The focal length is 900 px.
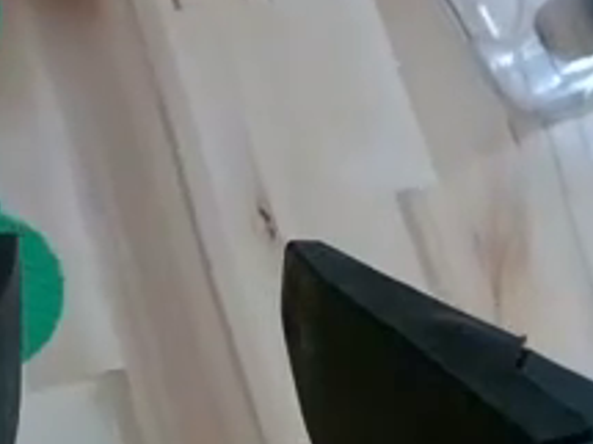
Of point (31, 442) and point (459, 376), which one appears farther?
point (31, 442)

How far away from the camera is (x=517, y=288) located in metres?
0.33

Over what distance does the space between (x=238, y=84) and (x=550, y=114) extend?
0.14m

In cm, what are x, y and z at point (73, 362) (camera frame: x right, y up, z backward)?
(-5.7, -3.6, -22.9)

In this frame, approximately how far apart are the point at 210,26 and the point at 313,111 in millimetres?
44

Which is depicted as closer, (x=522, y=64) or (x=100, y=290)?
(x=100, y=290)

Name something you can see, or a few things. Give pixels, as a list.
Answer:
- green cylinder (34,296)

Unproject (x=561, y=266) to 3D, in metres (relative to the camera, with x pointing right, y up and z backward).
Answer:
(0.090, -0.014, -0.347)

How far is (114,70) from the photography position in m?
0.26

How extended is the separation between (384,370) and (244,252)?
0.19 meters

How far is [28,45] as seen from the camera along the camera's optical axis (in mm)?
240

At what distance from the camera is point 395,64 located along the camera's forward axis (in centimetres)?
32.4

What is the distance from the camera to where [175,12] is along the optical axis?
0.894 feet

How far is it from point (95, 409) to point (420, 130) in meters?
0.15

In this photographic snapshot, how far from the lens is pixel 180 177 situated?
10.26 inches

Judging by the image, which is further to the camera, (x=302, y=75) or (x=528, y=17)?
(x=528, y=17)

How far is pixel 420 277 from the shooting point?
0.31 metres

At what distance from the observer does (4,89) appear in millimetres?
233
